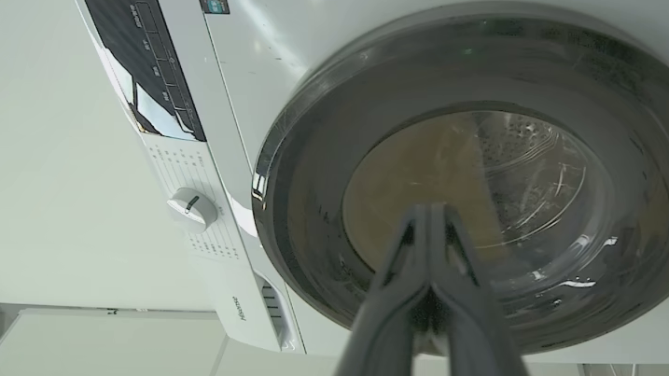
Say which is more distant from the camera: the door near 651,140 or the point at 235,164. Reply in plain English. From the camera's viewpoint, the farther of the door near 651,140 and the point at 235,164 is the point at 235,164.
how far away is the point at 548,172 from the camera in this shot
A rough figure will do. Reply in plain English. The point at 548,172 lies at roughly 50 cm from the camera.
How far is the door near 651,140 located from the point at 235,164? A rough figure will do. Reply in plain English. distance from the door near 651,140 to the point at 235,164 is roughly 42 cm
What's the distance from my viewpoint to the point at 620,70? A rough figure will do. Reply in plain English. From the viewpoint of this photo, the point at 620,70 is 33 cm away.
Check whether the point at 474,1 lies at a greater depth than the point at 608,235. No
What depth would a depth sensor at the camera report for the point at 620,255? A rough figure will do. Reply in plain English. Measured from the camera, the point at 620,255 is 48 cm away.
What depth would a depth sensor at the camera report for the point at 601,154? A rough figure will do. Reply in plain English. The distance between the camera and the point at 601,154 comes out to 40 cm.
